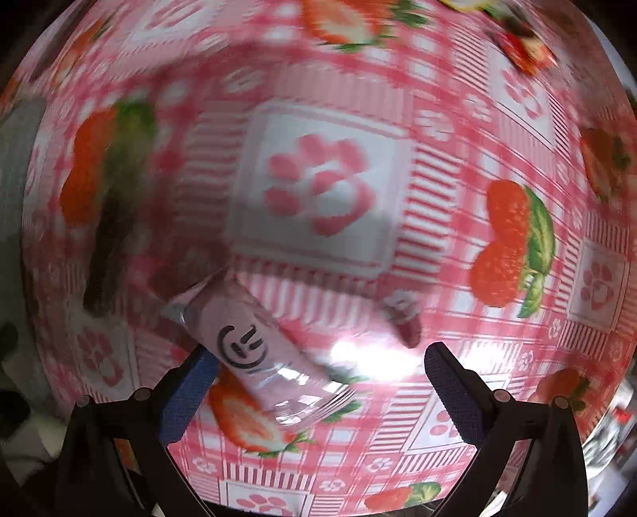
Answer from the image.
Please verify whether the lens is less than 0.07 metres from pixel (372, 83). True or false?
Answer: false
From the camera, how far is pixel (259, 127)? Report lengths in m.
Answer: roughly 0.12 metres
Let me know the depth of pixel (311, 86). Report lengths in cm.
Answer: roughly 12 centimetres
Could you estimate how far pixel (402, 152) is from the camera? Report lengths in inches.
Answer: roughly 5 inches
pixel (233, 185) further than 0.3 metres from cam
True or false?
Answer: false
